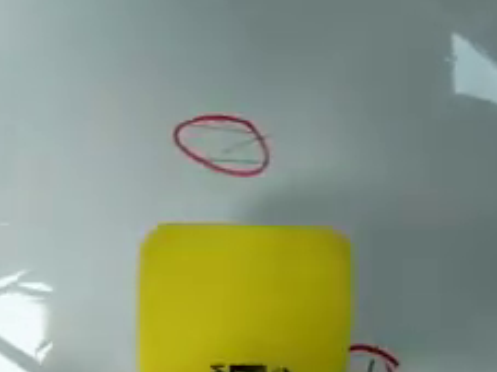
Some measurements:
Input: How much length does the red circle located at (215, 117) have? Round it.
Output: 4 centimeters
Input: What's the range from the camera to the red circle located at (215, 117)? Round it.
Output: 18 centimeters
Input: Tell me the distance from the viewpoint to the yellow eraser located at (244, 303). Round it.
Output: 9 centimeters
Input: i wonder if the red circle located at (215, 117) is wider than 5 centimeters
Return a boolean.
Output: False
